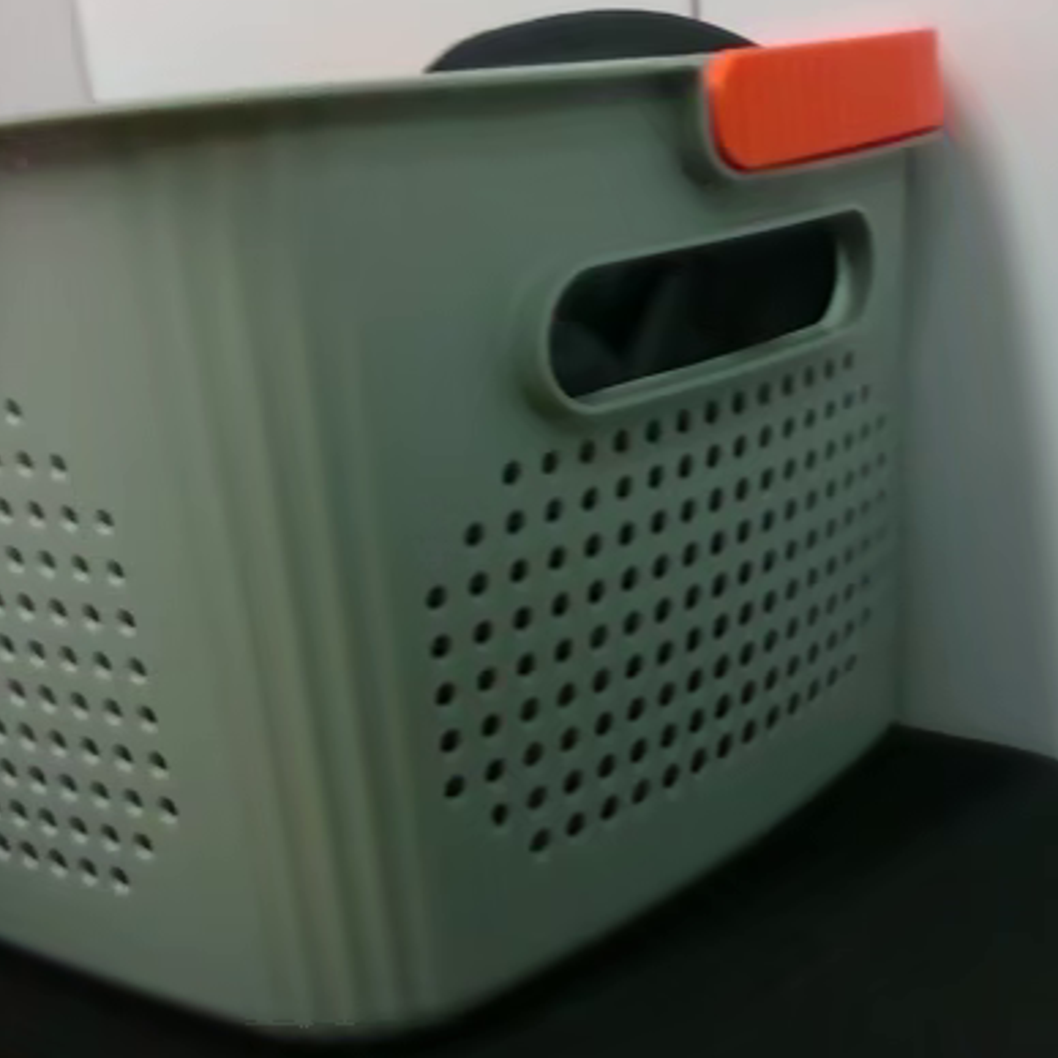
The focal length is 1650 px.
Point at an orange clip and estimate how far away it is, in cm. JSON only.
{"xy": [819, 96], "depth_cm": 40.6}
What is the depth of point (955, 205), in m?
0.493
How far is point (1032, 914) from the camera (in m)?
0.441
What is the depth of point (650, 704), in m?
0.426
